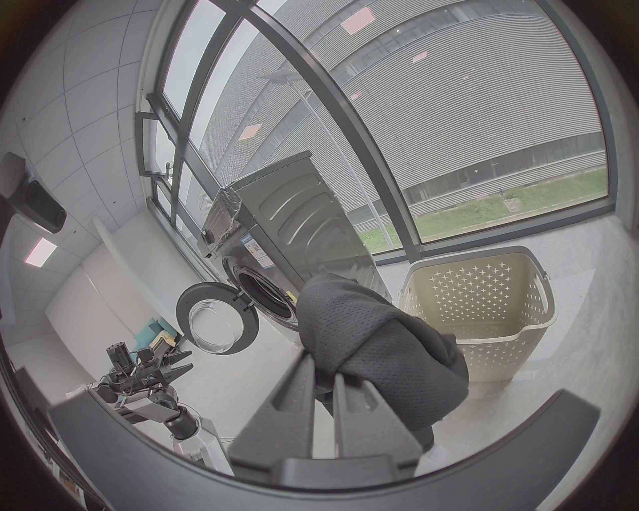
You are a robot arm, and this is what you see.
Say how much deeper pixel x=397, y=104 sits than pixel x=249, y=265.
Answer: It's 0.085 meters farther away.
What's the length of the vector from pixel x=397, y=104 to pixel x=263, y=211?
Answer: It comes to 0.825 meters.
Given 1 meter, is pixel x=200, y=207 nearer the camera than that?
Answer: no
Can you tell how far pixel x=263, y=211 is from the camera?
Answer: Maybe 0.433 meters.
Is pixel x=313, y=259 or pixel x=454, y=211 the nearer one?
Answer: Pixel x=313, y=259 is in front.
